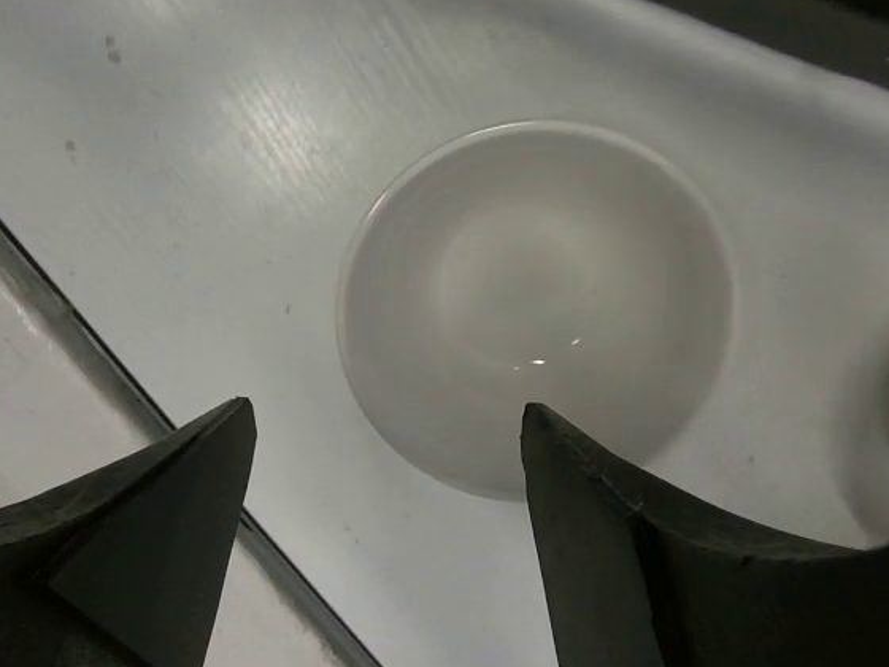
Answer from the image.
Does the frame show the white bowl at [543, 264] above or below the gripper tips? above
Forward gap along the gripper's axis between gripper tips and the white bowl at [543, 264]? 89 mm
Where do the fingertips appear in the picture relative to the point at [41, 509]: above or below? above
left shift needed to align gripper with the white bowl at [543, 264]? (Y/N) N
